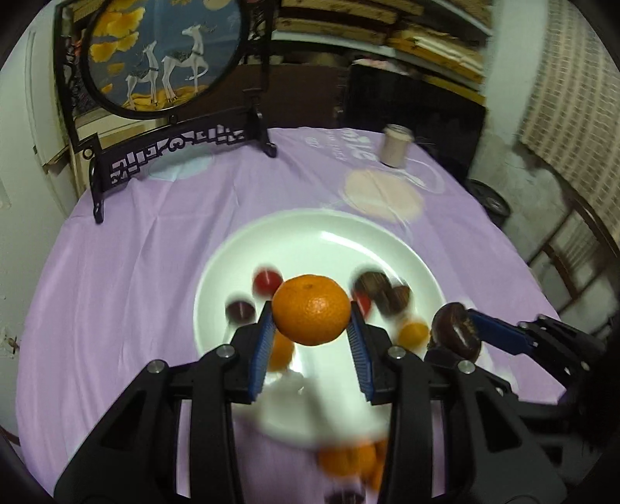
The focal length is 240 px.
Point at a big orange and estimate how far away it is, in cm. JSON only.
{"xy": [310, 307], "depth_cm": 10.1}
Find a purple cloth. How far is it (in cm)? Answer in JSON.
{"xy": [112, 303], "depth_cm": 20.6}
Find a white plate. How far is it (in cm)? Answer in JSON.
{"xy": [310, 404], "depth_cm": 17.4}
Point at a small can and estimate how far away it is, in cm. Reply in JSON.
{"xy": [397, 137], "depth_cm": 44.8}
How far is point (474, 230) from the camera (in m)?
0.367
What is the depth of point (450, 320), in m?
0.114
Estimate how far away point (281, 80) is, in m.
0.902
